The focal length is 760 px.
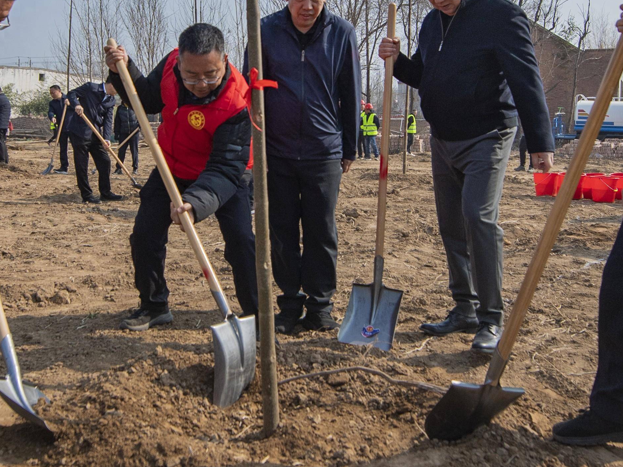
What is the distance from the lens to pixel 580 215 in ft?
25.4

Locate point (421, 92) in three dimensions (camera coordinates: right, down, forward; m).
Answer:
(0.54, -0.69, 3.66)

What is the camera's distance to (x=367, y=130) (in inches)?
681

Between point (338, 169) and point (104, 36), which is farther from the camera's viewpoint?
point (104, 36)

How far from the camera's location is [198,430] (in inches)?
106

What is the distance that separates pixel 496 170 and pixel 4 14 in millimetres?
2134

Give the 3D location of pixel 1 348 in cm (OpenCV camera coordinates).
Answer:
(-129, 47, 342)

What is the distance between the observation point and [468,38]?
137 inches

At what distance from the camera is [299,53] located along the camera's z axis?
12.2 ft

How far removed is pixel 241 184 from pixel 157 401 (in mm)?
1275

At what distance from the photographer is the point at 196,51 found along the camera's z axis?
11.1ft

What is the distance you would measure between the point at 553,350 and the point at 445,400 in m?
1.36

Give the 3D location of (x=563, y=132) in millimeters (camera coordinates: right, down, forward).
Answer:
(8511, -3416, 24942)

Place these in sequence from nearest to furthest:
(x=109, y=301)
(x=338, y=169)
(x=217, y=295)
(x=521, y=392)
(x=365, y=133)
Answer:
(x=521, y=392), (x=217, y=295), (x=338, y=169), (x=109, y=301), (x=365, y=133)

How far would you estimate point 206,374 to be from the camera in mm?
3080

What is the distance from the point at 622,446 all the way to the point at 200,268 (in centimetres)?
337

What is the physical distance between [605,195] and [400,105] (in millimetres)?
24353

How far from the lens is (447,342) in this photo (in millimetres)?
3710

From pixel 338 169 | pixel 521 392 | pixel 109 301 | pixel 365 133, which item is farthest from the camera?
pixel 365 133

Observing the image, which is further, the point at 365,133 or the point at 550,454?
the point at 365,133

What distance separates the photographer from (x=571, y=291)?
4.68 metres

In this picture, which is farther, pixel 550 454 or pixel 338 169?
pixel 338 169

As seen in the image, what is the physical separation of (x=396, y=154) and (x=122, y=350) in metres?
15.3
